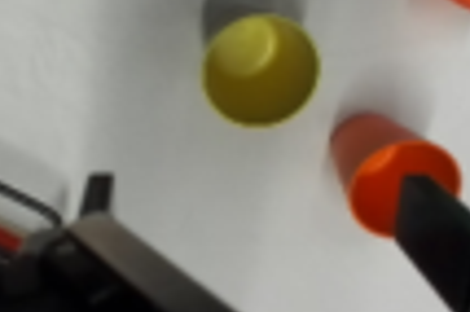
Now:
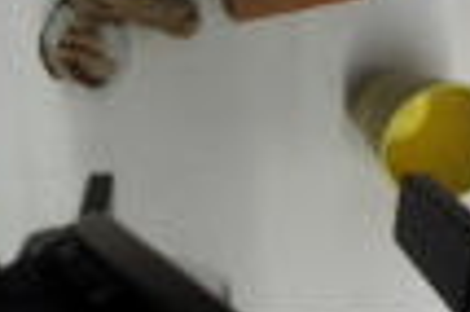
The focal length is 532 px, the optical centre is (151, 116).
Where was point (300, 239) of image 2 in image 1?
[142, 156]
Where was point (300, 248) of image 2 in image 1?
[141, 165]
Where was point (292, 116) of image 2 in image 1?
[150, 34]
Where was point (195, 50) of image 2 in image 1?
out of view
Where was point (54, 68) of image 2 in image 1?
out of view
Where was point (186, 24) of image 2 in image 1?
out of view
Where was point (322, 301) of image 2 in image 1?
[154, 219]
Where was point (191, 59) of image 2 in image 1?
out of view
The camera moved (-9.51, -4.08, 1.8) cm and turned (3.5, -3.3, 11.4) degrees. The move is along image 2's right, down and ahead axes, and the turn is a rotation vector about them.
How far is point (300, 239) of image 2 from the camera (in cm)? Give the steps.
Same point in image 1: (142, 156)
Lens distortion: small
Corrected for the turn = (142, 156) rotated by (-3.5, 3.3, -11.4) degrees = (184, 187)
Parallax in x = 184 - 300 = -116 px
Pixels from centre = 184 - 151 = 33 px
Depth = (focal length * move right - pixels from centre * move ahead) / parallax = (532 * (-9.51) - 33 * 1.8) / (-116) = (-5059.32 - 59.4) / (-116) = -5118.72 / (-116) = 44.1 cm
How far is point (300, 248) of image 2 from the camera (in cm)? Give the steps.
Same point in image 1: (141, 165)
Lens distortion: small
Corrected for the turn = (141, 165) rotated by (-3.5, 3.3, -11.4) degrees = (185, 196)
Parallax in x = 185 - 300 = -115 px
Pixels from centre = 185 - 151 = 34 px
Depth = (focal length * move right - pixels from centre * move ahead) / parallax = (532 * (-9.51) - 34 * 1.8) / (-115) = (-5059.32 - 61.2) / (-115) = -5120.52 / (-115) = 44.5 cm
